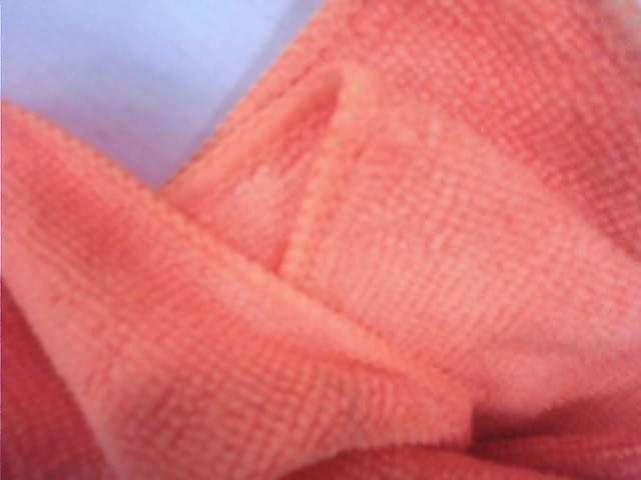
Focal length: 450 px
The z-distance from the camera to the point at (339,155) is nine centimetres.
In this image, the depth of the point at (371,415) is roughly eight centimetres.
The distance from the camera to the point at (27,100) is nine centimetres.
